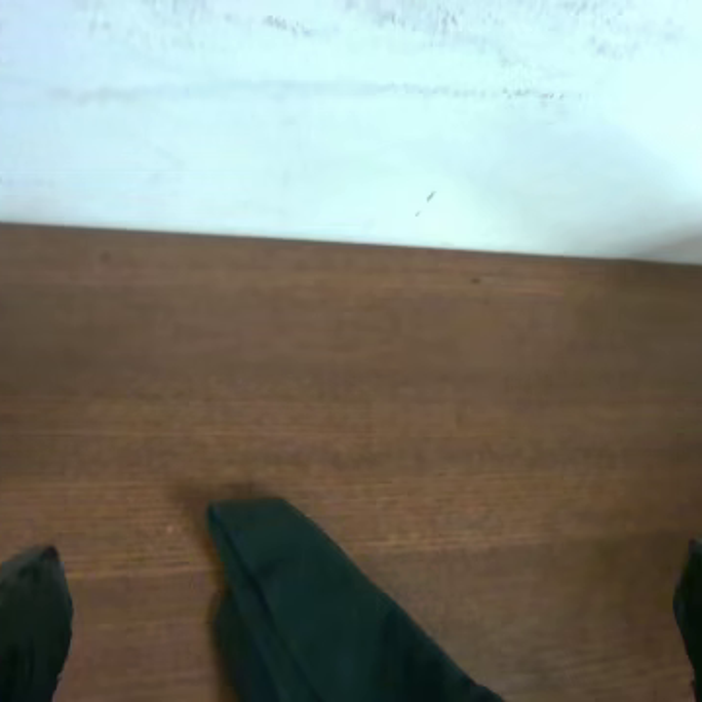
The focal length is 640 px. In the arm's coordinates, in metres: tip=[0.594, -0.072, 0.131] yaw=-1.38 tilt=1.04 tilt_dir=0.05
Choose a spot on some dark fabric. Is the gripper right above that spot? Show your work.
Dark fabric: pixel (322, 642)
Where the gripper would land: (278, 670)
Offset right in the image ≈ 0.014 m
Offset up in the image ≈ 0.009 m
Image right, in the arm's axes = (cos(yaw), sin(yaw)) = (cos(-1.38), sin(-1.38)) = (0.190, -0.982)
Image up, in the arm's axes = (-sin(yaw), cos(yaw)) = (0.982, 0.190)
Move = offset right * image right + offset up * image up = 0.014 * (0.190, -0.982) + 0.009 * (0.982, 0.190) = (0.011, -0.012) m
Target = tip + move = (0.594, -0.072) + (0.011, -0.012) = (0.605, -0.084) m
Distance to move = sqrt(0.011^2 + (-0.012)^2) = 0.016 m
Lined up (within 0.02 m)? 0.016 < 0.02, so yes
